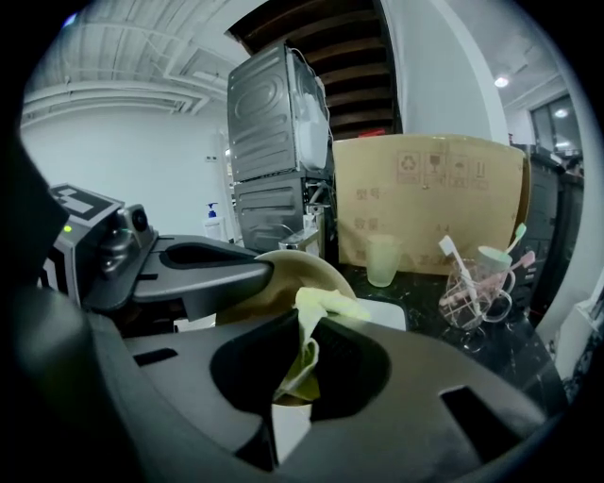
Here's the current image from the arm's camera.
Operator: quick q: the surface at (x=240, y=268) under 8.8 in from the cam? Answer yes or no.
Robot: yes
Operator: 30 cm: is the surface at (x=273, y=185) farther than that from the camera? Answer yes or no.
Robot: yes
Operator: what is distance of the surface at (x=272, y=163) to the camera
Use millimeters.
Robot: 658 mm
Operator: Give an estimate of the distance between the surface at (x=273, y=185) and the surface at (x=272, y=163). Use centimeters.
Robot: 11.0 cm
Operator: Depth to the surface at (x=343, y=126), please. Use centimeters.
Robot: 148.5 cm
